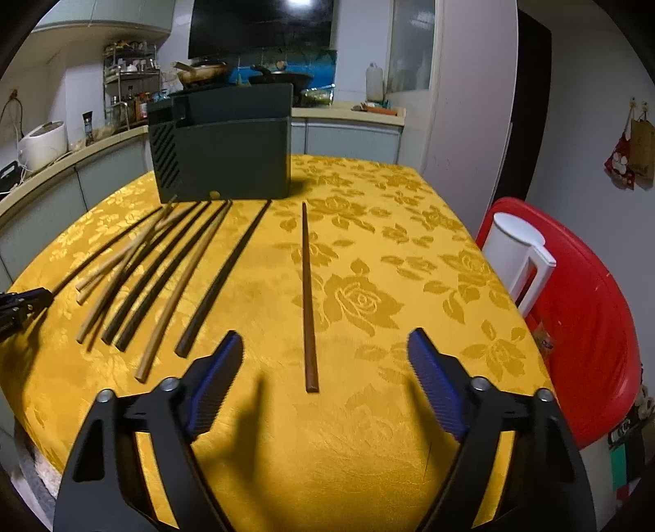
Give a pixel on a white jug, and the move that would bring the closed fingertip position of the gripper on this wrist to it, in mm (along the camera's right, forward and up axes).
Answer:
(520, 253), offset (379, 253, 67)

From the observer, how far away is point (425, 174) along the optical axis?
734 millimetres

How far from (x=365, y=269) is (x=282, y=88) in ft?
0.875

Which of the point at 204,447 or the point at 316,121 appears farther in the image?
the point at 316,121

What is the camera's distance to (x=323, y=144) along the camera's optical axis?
93.6 cm

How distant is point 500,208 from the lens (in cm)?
55.3

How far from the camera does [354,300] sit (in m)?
0.193

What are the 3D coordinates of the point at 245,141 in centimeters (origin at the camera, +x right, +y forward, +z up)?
(-10.1, 28.3, 16.3)

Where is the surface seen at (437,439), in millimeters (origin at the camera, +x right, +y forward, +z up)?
(63, 107, -95)

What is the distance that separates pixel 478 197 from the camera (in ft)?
2.508

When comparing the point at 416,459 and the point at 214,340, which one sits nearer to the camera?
the point at 416,459

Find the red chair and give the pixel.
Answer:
[573, 311]

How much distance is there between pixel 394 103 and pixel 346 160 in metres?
0.750

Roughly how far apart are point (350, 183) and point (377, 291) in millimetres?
267

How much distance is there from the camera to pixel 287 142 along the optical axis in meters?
0.299

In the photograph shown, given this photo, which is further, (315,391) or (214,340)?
(214,340)

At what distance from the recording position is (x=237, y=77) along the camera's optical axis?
3.748 feet

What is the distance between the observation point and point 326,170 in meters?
0.465

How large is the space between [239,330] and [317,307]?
2.34 inches
